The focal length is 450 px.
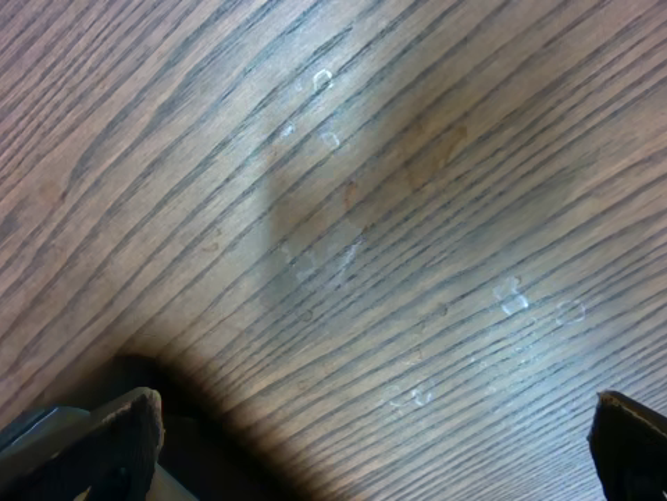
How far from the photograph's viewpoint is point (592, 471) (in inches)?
8.00

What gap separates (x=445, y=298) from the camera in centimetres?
18.1

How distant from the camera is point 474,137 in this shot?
158mm

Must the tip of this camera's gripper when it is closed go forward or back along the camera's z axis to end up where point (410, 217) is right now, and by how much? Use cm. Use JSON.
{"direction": "forward", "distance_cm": 7.7}

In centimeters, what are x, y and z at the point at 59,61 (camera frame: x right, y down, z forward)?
(-9.6, -6.6, 16.7)

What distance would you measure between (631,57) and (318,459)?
211 mm

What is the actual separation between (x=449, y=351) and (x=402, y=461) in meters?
0.064

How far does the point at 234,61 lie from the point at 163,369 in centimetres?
13.5

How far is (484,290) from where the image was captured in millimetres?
178

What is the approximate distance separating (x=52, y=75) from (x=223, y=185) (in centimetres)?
7.0

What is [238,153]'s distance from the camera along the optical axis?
0.171 m

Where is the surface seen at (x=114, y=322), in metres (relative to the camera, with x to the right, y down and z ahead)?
(-0.093, 0.031, 0.202)

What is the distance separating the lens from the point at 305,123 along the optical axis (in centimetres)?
16.4

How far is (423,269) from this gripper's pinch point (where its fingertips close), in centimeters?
9.2

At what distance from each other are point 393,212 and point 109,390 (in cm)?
14.2

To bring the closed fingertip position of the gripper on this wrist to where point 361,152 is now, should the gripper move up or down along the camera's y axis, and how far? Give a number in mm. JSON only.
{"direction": "up", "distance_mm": 70}

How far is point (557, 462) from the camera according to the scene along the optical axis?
0.204 metres

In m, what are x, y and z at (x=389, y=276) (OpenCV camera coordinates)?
(0.023, 0.010, 0.180)

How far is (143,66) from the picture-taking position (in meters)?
0.164

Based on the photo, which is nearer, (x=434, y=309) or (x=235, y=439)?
(x=434, y=309)

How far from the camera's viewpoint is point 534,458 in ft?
0.669

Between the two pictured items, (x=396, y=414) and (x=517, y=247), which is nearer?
(x=517, y=247)

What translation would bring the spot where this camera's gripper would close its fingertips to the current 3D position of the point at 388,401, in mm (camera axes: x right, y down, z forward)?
(17, 33, 107)

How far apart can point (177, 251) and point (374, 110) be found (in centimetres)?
9.6
